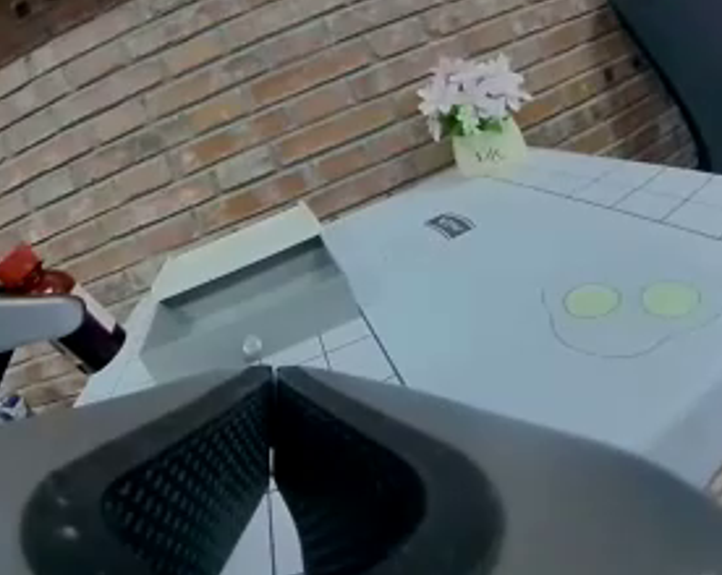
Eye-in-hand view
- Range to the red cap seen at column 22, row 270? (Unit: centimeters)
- About 20.3 centimeters.
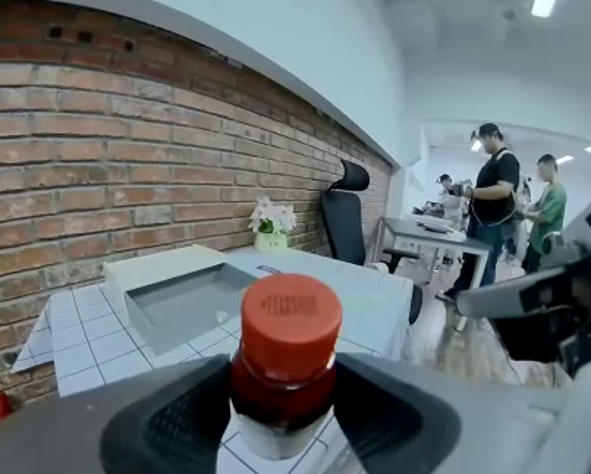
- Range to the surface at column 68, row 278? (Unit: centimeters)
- About 37.6 centimeters.
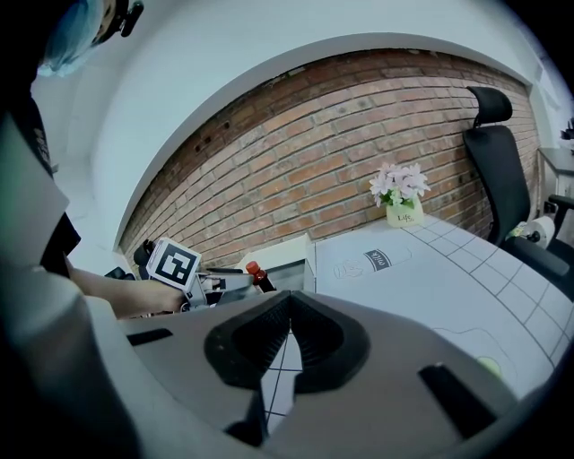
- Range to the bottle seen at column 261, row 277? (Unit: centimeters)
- About 31.6 centimeters.
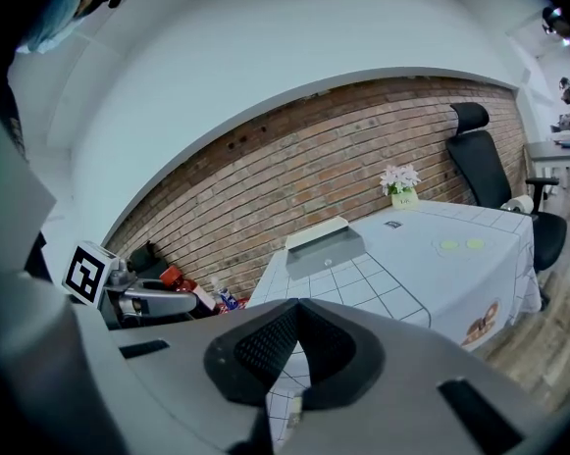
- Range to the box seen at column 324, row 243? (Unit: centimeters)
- About 54.2 centimeters.
